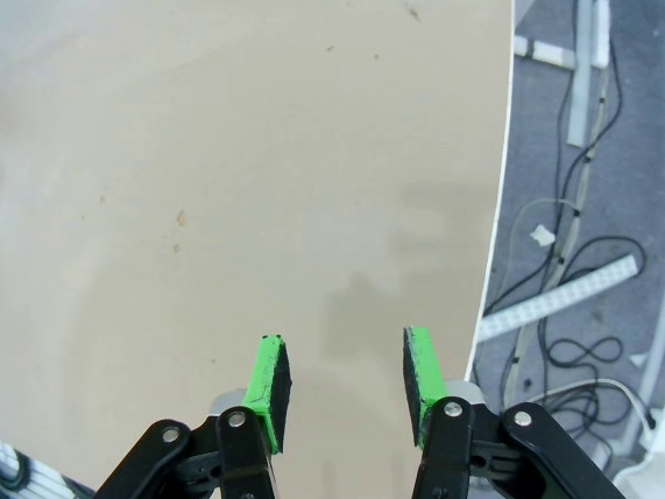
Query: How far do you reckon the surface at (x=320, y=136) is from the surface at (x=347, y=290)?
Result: 10.8 cm
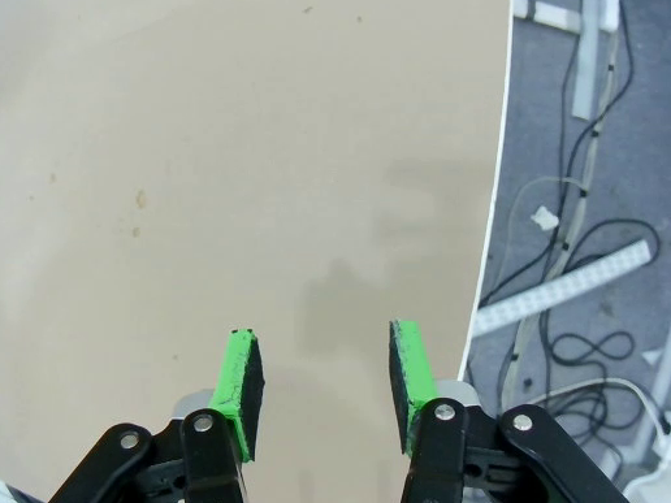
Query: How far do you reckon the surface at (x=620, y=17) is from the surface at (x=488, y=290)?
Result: 87.5 cm
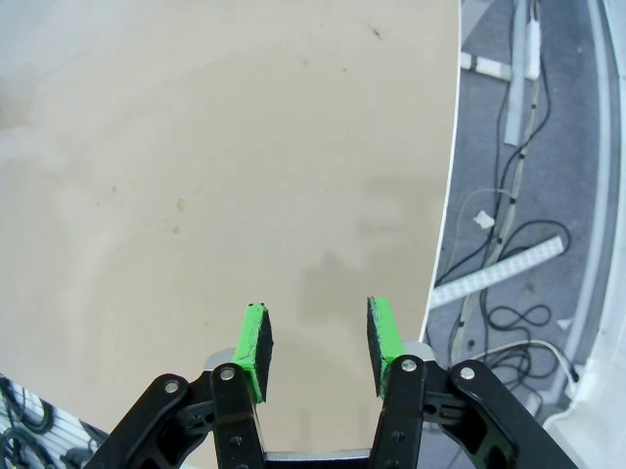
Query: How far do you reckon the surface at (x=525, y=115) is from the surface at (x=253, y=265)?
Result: 119.8 cm
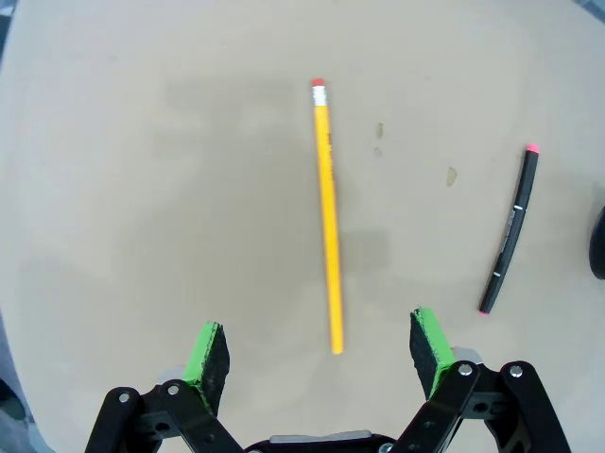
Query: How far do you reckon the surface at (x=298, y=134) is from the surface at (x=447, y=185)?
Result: 10.6 cm
